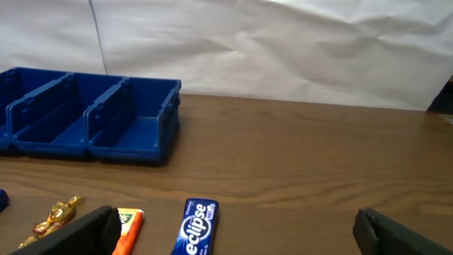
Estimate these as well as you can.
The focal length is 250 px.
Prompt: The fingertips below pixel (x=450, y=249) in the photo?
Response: no

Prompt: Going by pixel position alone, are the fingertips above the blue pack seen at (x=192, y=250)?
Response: yes

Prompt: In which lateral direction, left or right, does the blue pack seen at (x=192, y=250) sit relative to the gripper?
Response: left

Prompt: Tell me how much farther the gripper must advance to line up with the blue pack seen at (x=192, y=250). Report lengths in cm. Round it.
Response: about 8cm

